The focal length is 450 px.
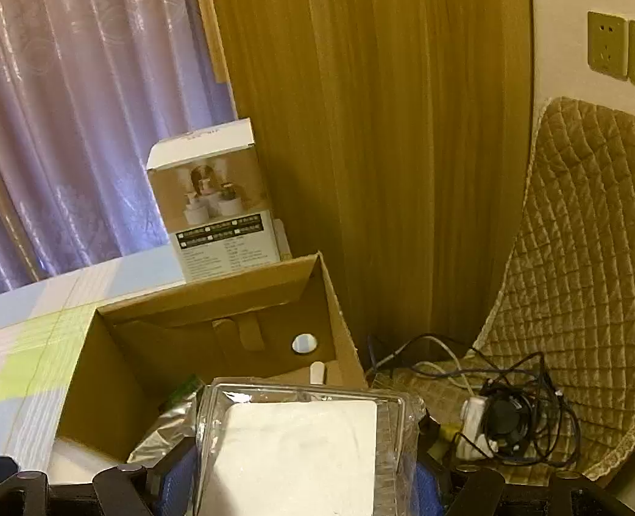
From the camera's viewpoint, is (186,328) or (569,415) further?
(569,415)

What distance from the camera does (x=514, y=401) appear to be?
2.321 feet

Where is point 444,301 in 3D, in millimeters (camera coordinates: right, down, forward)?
(264, 85, 925)

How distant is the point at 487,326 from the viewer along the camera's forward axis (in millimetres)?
863

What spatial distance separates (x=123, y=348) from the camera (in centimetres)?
40.3

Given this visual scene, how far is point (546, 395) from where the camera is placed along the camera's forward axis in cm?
67.5

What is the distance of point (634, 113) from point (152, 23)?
4.271ft

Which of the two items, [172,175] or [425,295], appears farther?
[425,295]

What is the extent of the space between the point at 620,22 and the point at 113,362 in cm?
73.8

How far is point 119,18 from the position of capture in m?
1.210

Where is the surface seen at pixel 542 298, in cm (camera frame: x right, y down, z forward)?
(37.3, 5.5, 69.3)

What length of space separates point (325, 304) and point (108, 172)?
1343 mm

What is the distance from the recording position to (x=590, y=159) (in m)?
0.547

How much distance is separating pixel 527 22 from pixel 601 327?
50.7cm

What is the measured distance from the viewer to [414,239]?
2.714ft

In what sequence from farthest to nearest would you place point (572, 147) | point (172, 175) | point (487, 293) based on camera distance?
point (487, 293), point (572, 147), point (172, 175)

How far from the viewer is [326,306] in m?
0.418

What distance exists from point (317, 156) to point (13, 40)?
1209mm

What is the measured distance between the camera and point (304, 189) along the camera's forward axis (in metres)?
0.734

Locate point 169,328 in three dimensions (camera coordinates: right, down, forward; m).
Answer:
(-0.136, 0.062, 0.400)

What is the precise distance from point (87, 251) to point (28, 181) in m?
0.356

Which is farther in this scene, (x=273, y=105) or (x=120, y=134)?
(x=120, y=134)

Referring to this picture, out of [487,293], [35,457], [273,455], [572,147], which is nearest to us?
[273,455]
